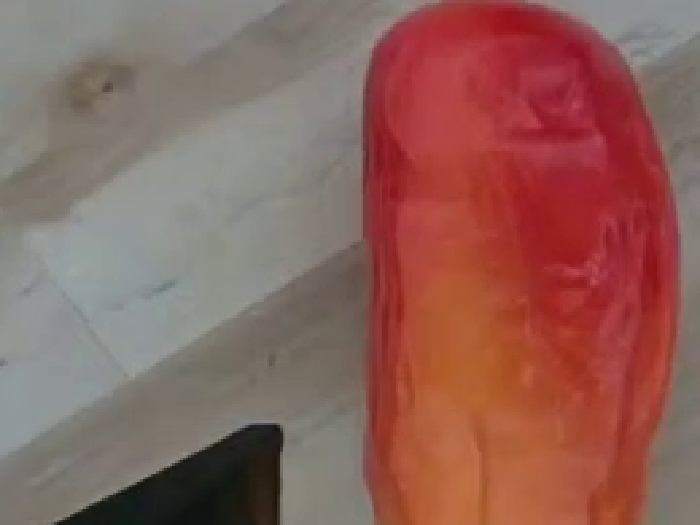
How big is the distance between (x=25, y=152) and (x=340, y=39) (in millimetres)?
69

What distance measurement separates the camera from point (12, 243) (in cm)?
19.7

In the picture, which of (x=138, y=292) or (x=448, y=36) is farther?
(x=138, y=292)

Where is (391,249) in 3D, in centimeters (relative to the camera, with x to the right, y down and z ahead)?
(0.7, -0.2, 13.9)

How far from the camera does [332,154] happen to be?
18.7 cm

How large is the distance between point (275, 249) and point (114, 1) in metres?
0.058

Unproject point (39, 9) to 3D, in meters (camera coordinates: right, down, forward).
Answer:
(-0.060, -0.050, 0.188)

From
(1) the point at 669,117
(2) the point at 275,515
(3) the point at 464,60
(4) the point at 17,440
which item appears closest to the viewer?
(2) the point at 275,515

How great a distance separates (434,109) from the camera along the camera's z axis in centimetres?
13.7

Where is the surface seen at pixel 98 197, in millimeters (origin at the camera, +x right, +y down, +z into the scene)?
(-51, -13, 194)

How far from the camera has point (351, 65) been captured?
7.20 inches

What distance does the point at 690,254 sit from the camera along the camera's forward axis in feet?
0.597

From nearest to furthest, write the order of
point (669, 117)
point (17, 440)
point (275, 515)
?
point (275, 515) < point (669, 117) < point (17, 440)

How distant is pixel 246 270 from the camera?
19.3 cm

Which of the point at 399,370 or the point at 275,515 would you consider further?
the point at 399,370

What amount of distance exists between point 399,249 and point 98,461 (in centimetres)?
10.3

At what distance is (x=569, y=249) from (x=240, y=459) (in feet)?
0.213

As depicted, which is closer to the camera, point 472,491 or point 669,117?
point 472,491

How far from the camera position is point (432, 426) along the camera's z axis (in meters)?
0.140

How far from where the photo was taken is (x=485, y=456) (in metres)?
0.140

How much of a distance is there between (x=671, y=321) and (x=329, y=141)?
0.081 m

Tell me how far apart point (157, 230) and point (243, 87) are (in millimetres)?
35

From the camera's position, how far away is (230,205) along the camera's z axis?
0.627 ft
